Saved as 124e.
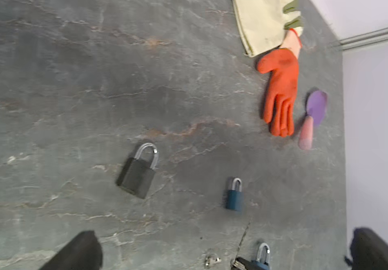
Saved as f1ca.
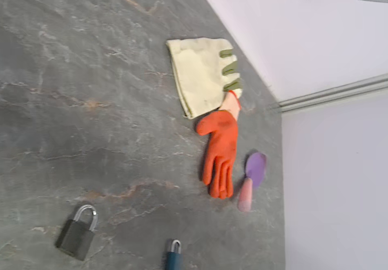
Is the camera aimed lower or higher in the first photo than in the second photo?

Lower.

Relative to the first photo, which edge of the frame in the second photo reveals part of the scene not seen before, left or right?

Right.

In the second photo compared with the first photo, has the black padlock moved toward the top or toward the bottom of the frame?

Toward the bottom.

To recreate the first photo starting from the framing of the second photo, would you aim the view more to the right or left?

Left.

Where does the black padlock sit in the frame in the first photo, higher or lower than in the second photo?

Higher.

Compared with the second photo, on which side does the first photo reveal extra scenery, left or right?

Left.

